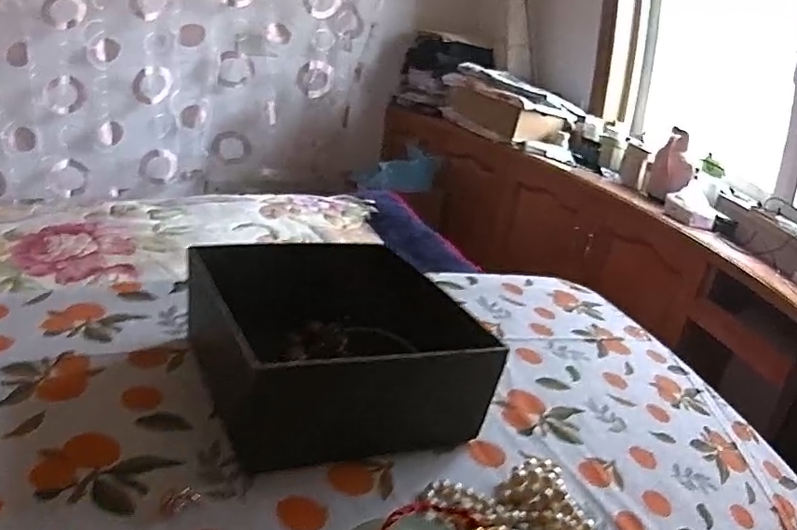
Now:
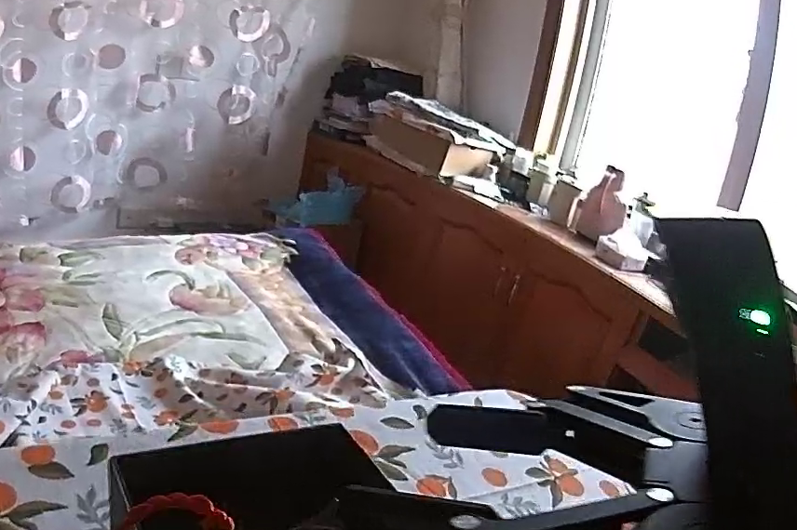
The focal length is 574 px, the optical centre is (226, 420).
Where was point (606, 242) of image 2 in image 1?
[674, 199]
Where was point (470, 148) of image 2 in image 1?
[540, 114]
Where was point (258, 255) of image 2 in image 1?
[339, 213]
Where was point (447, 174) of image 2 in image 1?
[519, 140]
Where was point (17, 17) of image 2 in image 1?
[97, 0]
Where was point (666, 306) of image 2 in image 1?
[732, 258]
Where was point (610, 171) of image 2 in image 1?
[675, 132]
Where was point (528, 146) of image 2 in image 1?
[598, 113]
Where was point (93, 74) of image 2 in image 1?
[175, 52]
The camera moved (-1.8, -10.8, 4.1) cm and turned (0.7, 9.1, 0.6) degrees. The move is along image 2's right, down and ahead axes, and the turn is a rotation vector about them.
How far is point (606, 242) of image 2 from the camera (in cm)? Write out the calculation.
Match in image 1: (674, 199)
Lens distortion: too large to triangulate
Depth by eye ≈ 117.9 cm
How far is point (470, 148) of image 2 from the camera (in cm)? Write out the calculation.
Match in image 1: (540, 114)
Lens distortion: too large to triangulate
Depth by eye ≈ 154.5 cm
